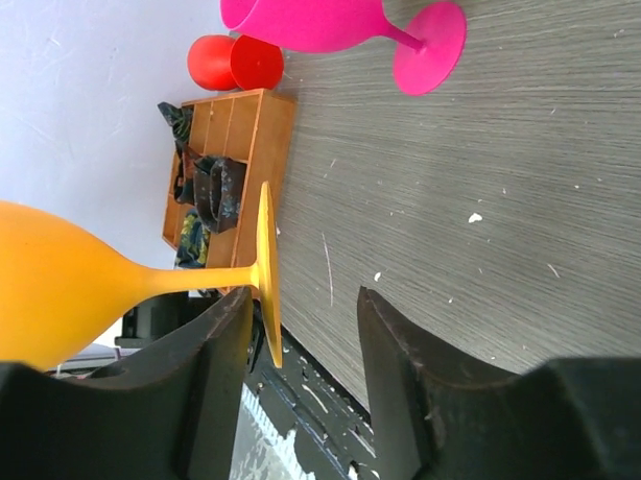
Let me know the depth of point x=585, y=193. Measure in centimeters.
23.7

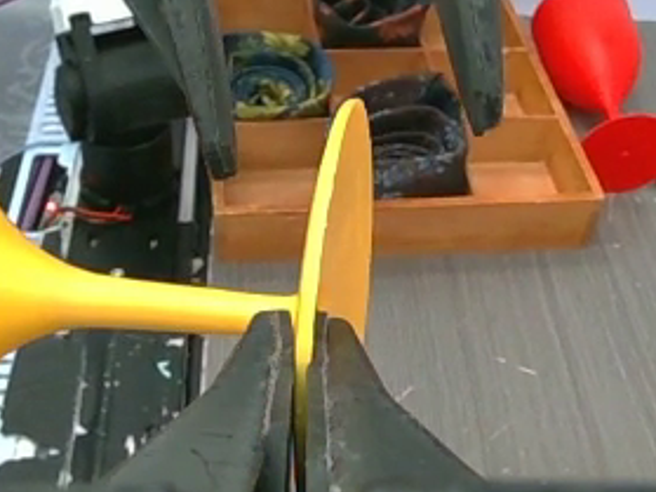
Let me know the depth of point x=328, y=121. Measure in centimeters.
65.0

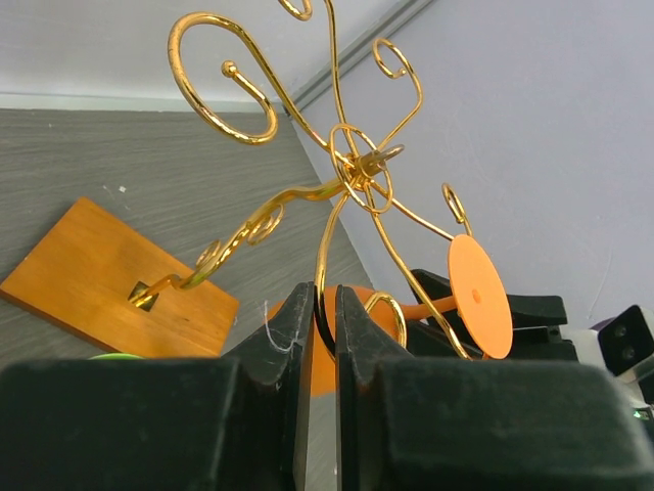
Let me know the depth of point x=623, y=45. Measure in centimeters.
54.0

